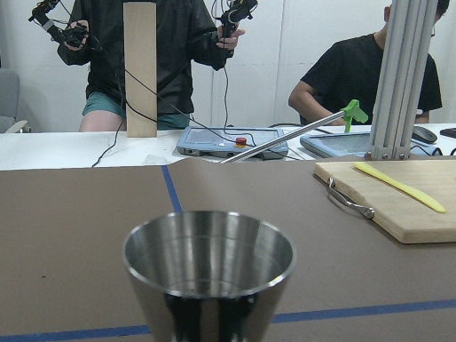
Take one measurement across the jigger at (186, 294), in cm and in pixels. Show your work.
Physical span ≈ 7.0 cm
Opposite edges: (136, 294), (279, 294)
Apparent span = 279 − 136 = 143 px
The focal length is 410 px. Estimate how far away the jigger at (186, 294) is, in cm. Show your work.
Distance = focal length × physical span / apparent span = 410 × 7.0 / 143 = 20.1 cm
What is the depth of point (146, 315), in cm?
20.9
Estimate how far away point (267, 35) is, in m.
2.54
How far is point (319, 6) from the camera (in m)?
2.52
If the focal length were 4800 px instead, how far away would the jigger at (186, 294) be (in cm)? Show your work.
Distance = focal length × physical span / apparent span = 4800 × 7.0 / 143 = 235.0 cm
